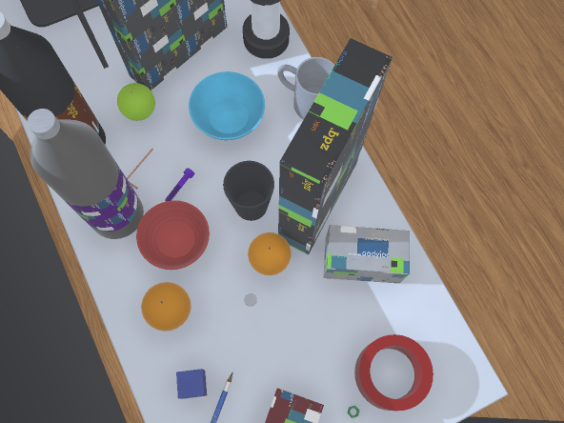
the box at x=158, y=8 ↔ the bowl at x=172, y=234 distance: 35 centimetres
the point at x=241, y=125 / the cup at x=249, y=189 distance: 12 centimetres
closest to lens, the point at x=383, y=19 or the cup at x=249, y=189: the cup at x=249, y=189
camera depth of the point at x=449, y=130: 204 centimetres
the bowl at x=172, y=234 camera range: 91 centimetres
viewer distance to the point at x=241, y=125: 98 centimetres
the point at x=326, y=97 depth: 66 centimetres
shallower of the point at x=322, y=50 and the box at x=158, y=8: the box at x=158, y=8
